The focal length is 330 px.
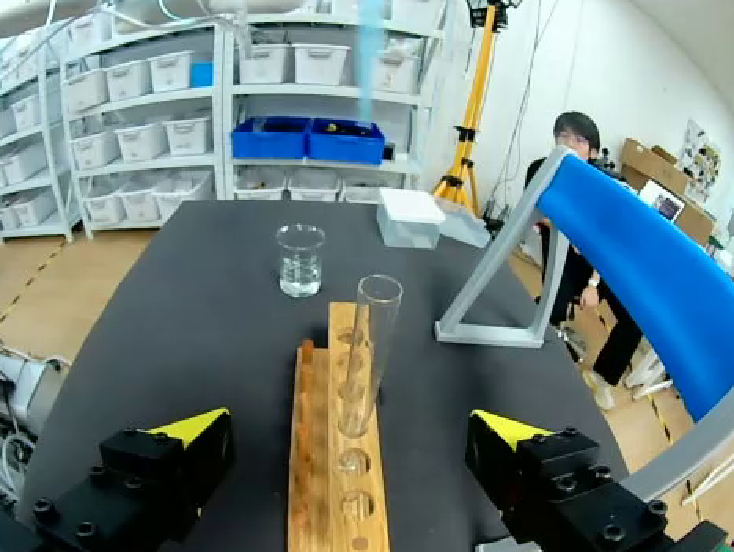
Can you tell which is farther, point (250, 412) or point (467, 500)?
point (250, 412)

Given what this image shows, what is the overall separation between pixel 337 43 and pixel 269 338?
204.2 centimetres

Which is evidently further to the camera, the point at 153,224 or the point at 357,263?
the point at 153,224

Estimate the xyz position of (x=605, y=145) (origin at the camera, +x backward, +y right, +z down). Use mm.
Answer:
(-2311, 2214, -1243)

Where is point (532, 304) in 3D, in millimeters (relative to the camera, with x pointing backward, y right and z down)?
(-514, 281, 44)

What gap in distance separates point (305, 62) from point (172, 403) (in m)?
1.726

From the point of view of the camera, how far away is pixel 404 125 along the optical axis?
7.206ft

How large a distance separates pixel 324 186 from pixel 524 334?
183.3cm

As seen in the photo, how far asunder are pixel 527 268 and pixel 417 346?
2108 millimetres

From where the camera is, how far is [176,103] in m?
1.811

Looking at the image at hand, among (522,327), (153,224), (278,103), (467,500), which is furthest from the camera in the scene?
(278,103)

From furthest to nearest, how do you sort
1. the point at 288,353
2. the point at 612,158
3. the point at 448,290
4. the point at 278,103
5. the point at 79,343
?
the point at 612,158
the point at 278,103
the point at 79,343
the point at 448,290
the point at 288,353

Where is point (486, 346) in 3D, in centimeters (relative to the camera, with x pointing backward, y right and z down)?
(-41.8, 16.1, 9.3)

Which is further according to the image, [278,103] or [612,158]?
[612,158]

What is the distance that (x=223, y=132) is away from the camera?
1.616 metres

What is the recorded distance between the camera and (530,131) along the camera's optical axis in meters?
2.239

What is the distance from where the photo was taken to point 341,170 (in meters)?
2.207

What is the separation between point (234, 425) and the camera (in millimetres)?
284

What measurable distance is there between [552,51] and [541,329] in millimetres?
2634

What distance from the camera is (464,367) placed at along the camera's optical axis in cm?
38.4

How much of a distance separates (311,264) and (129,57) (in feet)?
8.137

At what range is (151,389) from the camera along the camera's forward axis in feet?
0.961

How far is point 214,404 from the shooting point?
0.297 metres
